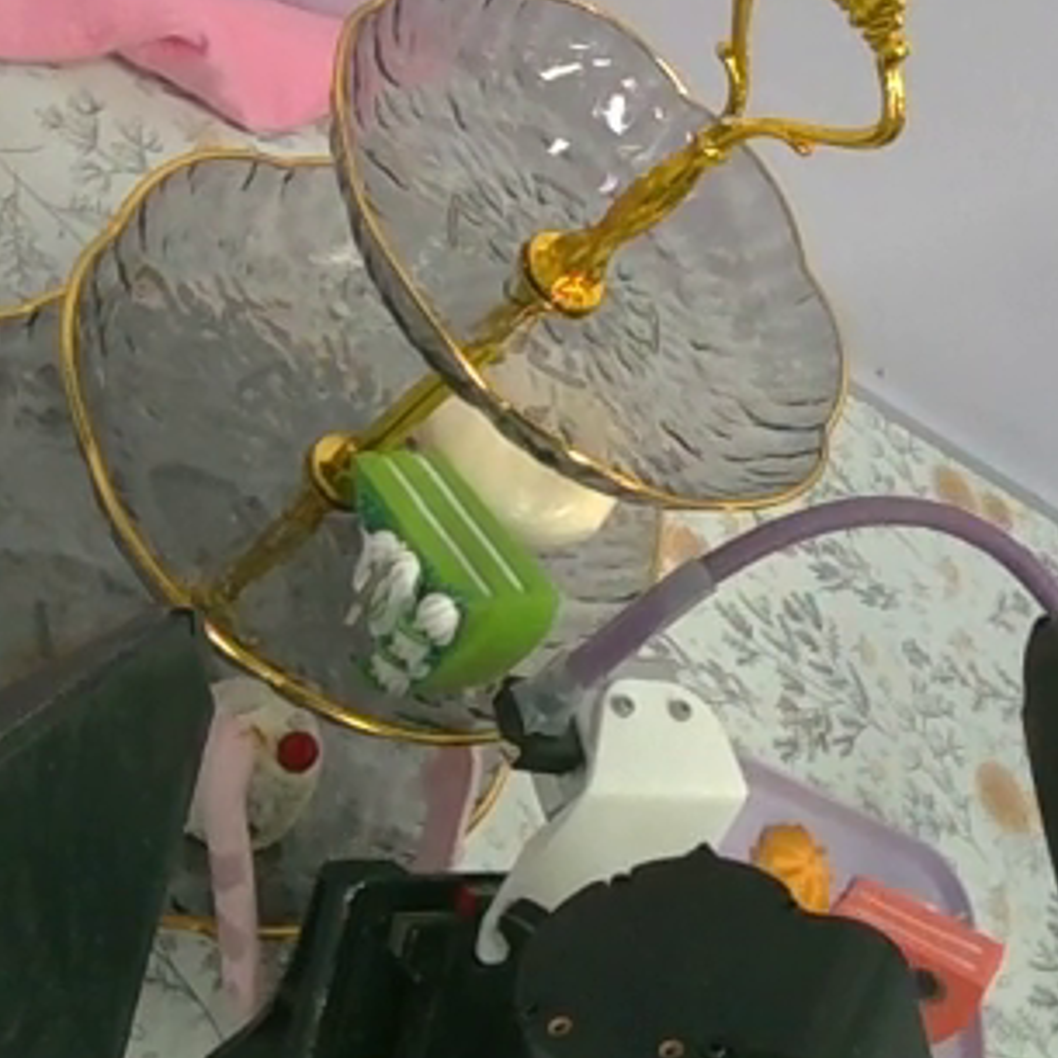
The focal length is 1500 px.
the green cake located at (456, 591) width estimate ... 5.1 cm
the green cake located at (456, 591) or the lilac tray located at (875, 851) in front ... the green cake
